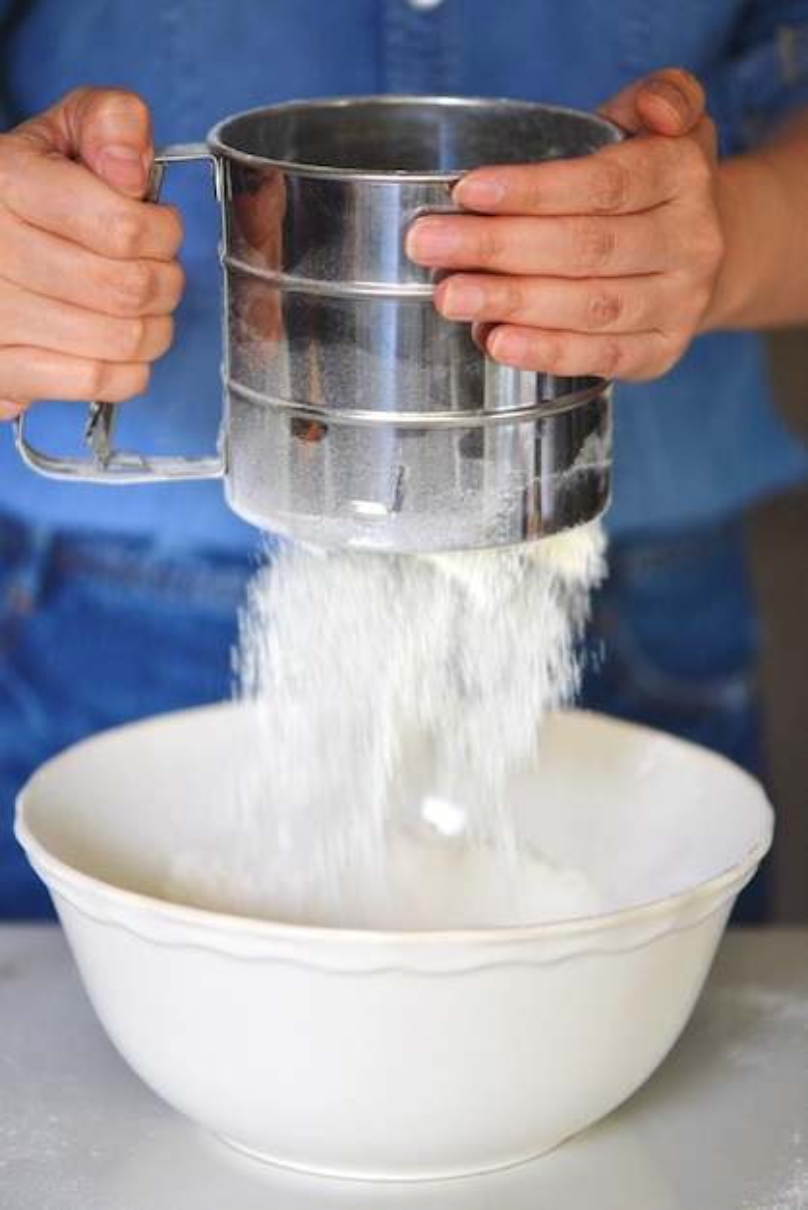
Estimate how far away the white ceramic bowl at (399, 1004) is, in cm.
93.4
